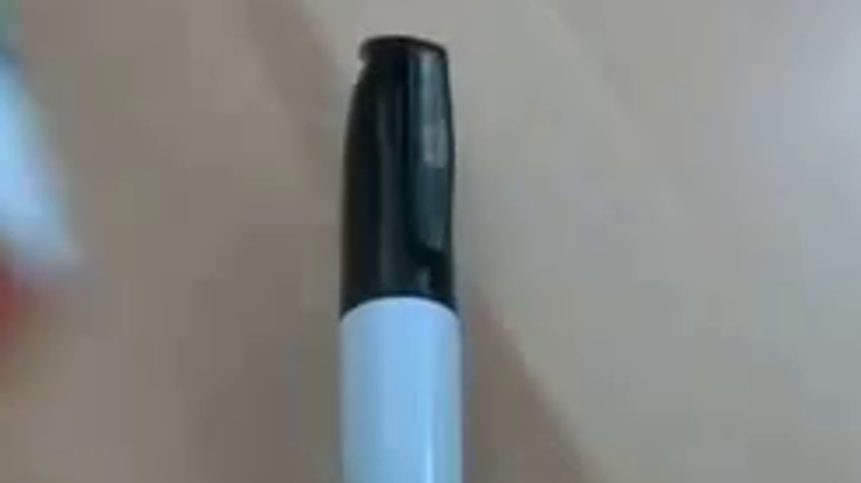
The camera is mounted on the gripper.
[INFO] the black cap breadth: 1.2 cm
